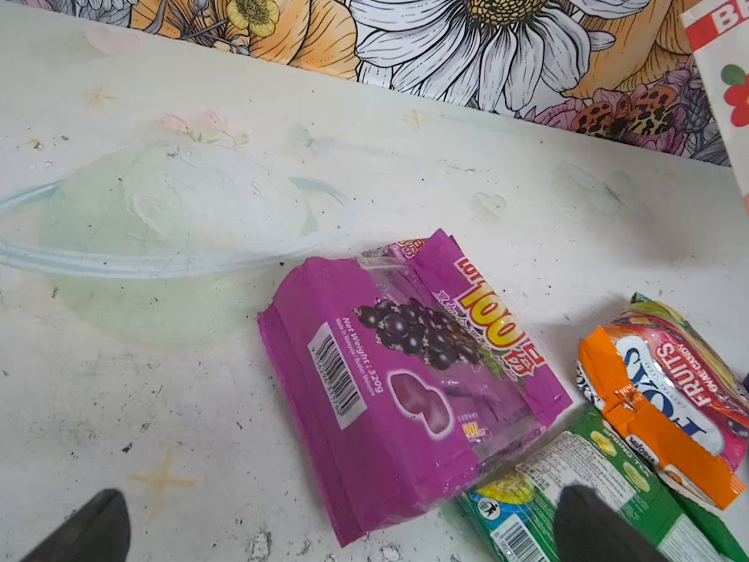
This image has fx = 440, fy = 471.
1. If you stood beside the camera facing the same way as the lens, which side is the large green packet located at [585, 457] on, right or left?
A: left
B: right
B: right
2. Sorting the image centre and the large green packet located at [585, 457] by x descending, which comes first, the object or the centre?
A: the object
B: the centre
A: the object
